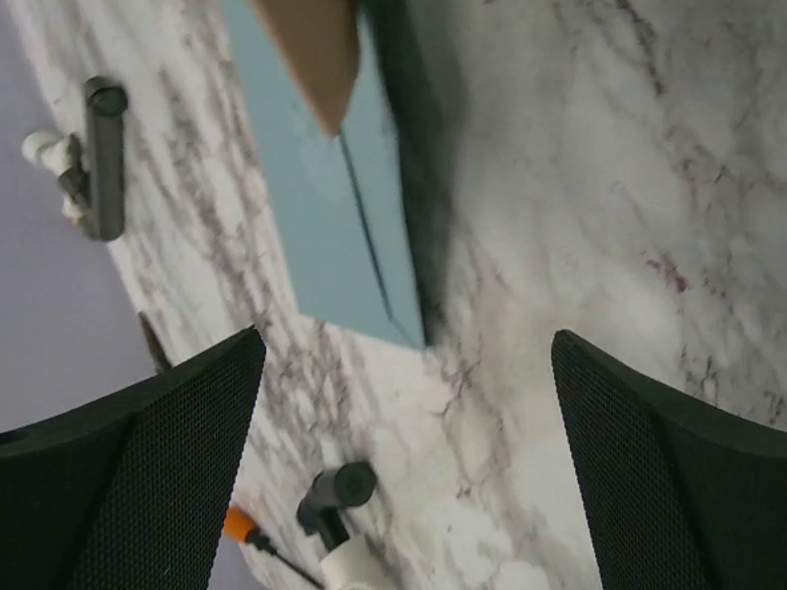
(1) How far forward along the approach axis does the envelope located at (336, 193) sit relative to the gripper's fingertips?
A: 2.1 in
B: 1.3 in
C: 4.9 in
D: 3.2 in
Solution: C
(2) Say whether the envelope located at (336, 193) is left of the gripper.
A: Yes
B: No
Solution: A
